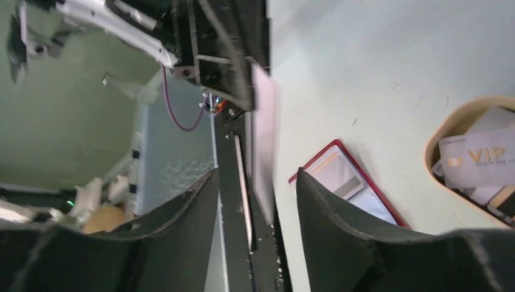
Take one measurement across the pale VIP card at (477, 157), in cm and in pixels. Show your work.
True span ≈ 5.2 cm
Endpoints: (476, 133), (480, 186)
Apparent span = √((480 - 476)² + (186 - 133)²) = 53 px
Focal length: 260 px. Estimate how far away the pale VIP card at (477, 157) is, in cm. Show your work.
Distance = focal length × true span / apparent span = 260 × 5.2 / 53 = 25.5 cm
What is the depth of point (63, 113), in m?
1.40
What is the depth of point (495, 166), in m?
0.24
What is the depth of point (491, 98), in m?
0.25
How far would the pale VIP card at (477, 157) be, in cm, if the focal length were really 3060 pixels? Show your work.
Distance = focal length × true span / apparent span = 3060 × 5.2 / 53 = 300.2 cm
